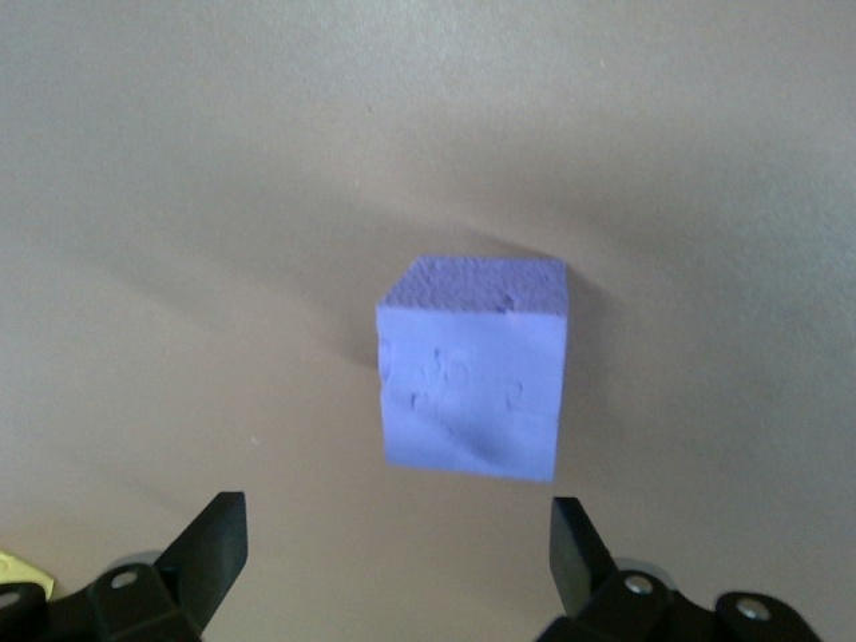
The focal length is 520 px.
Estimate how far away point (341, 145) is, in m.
0.205
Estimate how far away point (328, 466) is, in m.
0.269
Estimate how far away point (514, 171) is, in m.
0.196
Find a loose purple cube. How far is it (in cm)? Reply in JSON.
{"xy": [474, 369], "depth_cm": 16.4}
